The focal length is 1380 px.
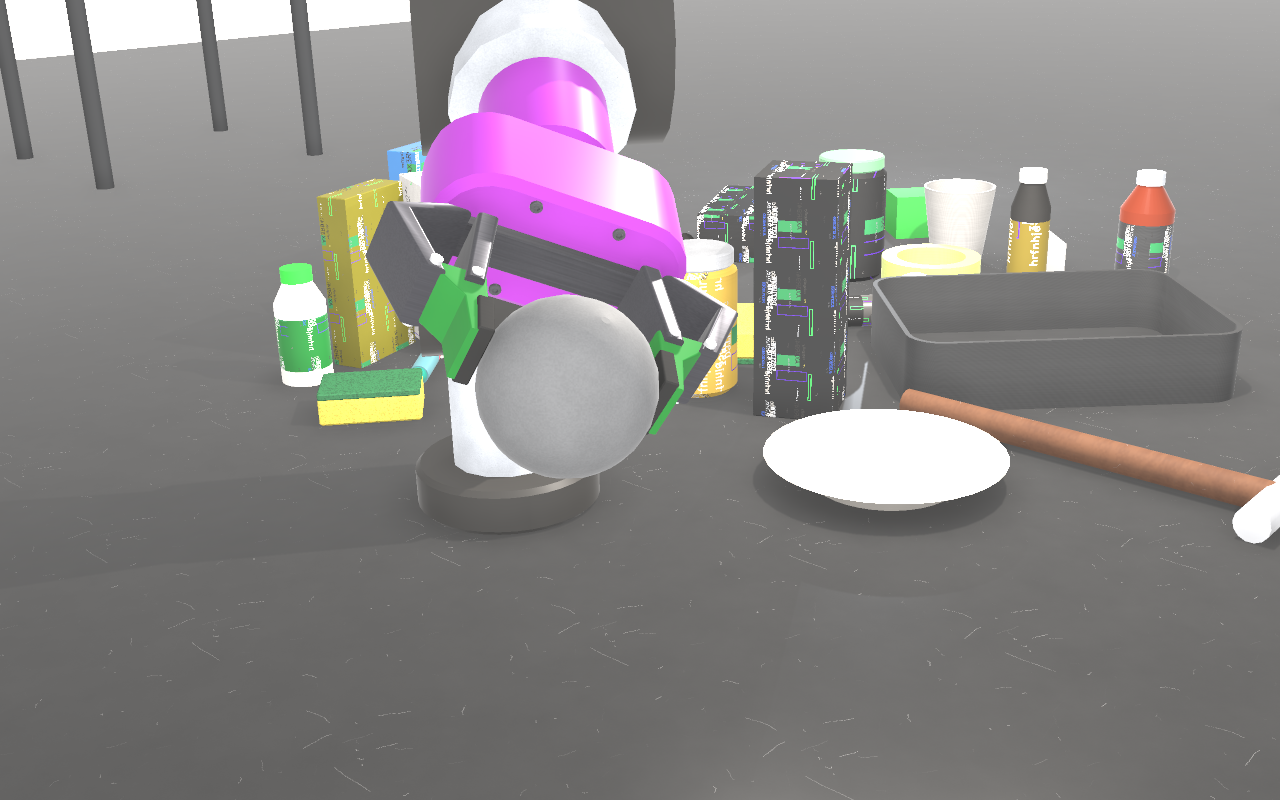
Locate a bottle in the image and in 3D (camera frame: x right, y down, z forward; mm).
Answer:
(1146, 225), at (554, -191, 1511)

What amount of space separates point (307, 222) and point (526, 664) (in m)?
1.269

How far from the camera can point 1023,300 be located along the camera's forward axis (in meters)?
1.416

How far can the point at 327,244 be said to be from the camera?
1.342 meters

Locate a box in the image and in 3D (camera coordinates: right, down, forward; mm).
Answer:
(352, 277), at (-279, -119, 1341)

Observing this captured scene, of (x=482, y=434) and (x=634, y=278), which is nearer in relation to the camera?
(x=634, y=278)

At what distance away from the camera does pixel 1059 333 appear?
55.68 inches

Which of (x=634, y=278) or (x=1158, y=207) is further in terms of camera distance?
(x=1158, y=207)

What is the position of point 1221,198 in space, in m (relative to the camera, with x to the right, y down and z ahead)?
(0.831, -0.288, 1.973)

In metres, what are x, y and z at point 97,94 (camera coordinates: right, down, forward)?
(-0.859, -0.484, 2.187)

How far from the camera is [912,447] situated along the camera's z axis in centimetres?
113.8

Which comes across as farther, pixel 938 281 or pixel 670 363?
pixel 938 281

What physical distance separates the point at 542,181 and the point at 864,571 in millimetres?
518

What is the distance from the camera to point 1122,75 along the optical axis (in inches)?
123.54

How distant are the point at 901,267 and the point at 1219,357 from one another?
38.2 centimetres

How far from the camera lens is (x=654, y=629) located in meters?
0.886

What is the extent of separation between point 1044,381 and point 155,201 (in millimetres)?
1466

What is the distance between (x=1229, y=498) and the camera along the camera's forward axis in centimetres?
102.5

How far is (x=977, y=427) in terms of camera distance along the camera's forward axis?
45.54 inches
